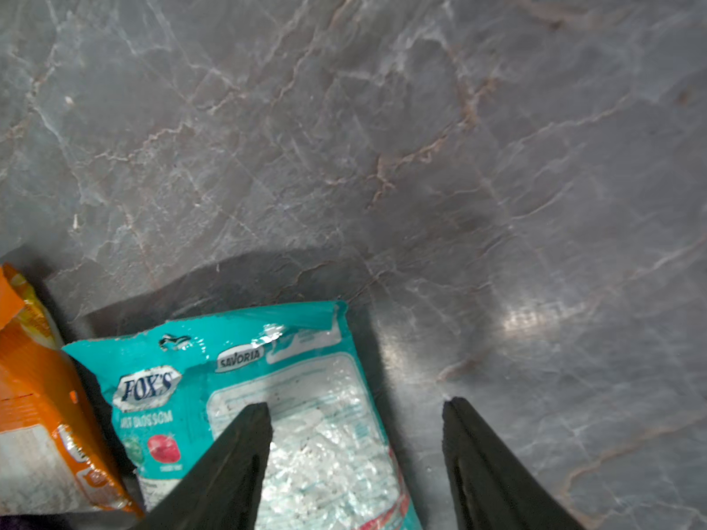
* **fingers-to-orange bag at pixel [24, 457] vertical offset, tool frame:** 6.5 cm down.
* **the teal mint bag at pixel [180, 376] side relative to gripper (left/right):** Left.
* **the orange bag at pixel [24, 457] distance along gripper axis:** 2.9 cm.
